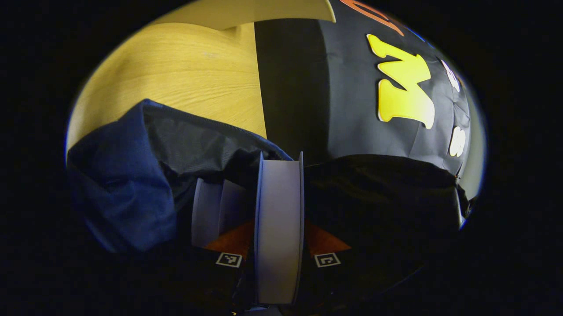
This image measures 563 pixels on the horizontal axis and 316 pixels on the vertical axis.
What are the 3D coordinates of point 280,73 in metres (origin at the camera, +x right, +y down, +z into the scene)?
(0.000, -0.251, 0.289)

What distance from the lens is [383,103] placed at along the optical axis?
0.946 ft

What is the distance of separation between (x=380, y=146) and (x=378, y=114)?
0.377ft

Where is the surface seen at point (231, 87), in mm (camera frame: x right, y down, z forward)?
(-85, -147, 203)

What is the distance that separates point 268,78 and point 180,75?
265 mm

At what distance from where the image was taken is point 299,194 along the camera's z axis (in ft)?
0.387

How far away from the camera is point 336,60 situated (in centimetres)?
23.9

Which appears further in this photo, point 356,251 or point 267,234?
point 267,234

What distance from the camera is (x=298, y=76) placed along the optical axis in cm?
28.6

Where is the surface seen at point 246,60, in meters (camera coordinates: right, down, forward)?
(-0.074, -0.246, 0.223)

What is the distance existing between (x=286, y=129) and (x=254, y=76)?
18.4 centimetres

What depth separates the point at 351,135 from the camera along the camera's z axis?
356mm

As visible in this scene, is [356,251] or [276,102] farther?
[276,102]

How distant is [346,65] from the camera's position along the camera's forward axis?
24.4 centimetres

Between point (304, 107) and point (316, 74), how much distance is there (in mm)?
107

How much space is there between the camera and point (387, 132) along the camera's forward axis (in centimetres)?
33.5

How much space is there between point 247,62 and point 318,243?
1.188 ft

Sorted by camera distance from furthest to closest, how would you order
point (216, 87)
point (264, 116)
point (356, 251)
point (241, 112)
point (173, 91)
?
point (264, 116), point (241, 112), point (216, 87), point (173, 91), point (356, 251)

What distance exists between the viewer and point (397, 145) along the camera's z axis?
1.135 feet

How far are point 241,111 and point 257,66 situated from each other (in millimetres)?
167

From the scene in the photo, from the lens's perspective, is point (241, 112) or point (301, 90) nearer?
point (241, 112)

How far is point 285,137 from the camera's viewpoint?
0.391 m

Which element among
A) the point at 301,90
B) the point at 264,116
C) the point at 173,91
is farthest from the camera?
the point at 264,116
